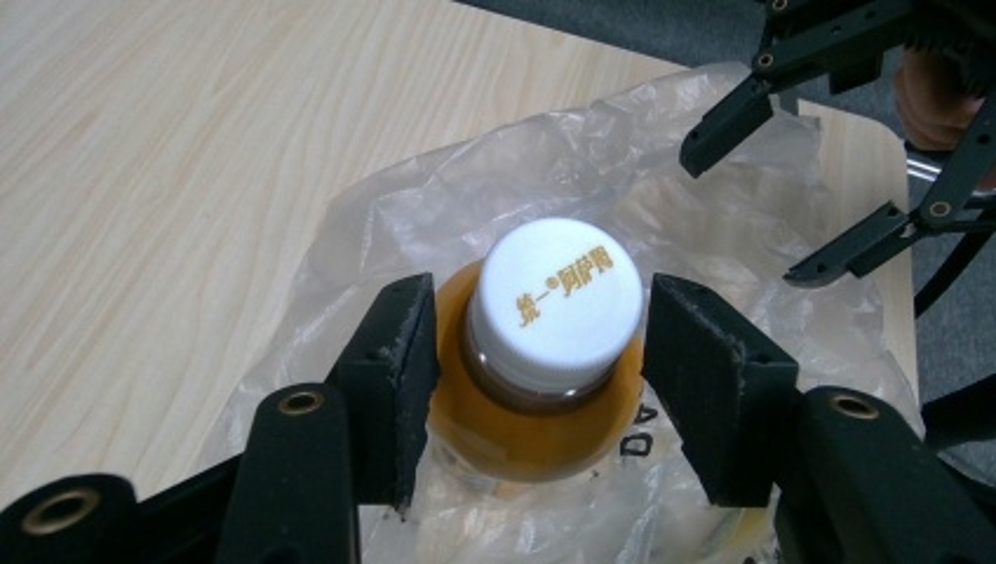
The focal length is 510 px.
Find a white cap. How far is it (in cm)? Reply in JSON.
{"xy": [557, 299], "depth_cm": 7.8}
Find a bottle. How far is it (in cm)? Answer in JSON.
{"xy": [534, 405], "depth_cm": 8.8}
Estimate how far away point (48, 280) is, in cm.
25.2
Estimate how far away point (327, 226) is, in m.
0.258
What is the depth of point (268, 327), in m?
0.250
